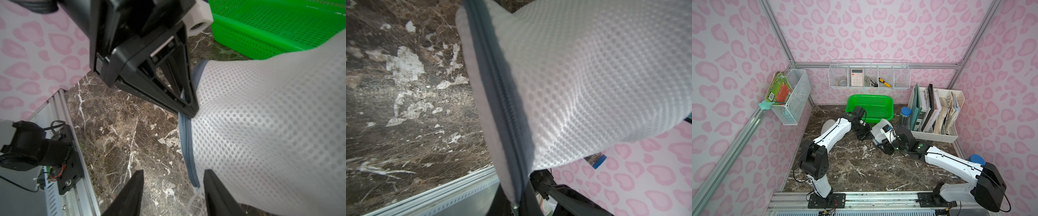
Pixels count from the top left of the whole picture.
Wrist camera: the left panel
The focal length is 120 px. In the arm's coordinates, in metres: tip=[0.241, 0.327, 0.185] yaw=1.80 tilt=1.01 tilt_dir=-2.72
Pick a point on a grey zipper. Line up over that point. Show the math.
Grey zipper: pixel (187, 150)
Spot straight below the gripper: (198, 181)
Offset right in the picture ≈ 0.008 m, ignoring height (the point only appears left of the landing spot because of the viewpoint)
Offset up in the picture ≈ 0.025 m
Picture right, in the arm's axes = (cos(yaw), sin(yaw)) = (cos(1.80), sin(1.80)) = (-0.227, 0.974)
Picture up, in the arm's axes = (-sin(yaw), cos(yaw)) = (-0.974, -0.227)
Move = offset right · picture right + offset up · picture up = 0.008 · (-0.227, 0.974) + 0.025 · (-0.974, -0.227) = (-0.026, 0.002) m
New position = tip + move = (0.241, 0.327) + (-0.026, 0.002) = (0.215, 0.329) m
Length of the move = √((-0.026)² + 0.002²) = 0.026 m
Lined up already (within 0.02 m)? 0.026 ≥ 0.02, so no
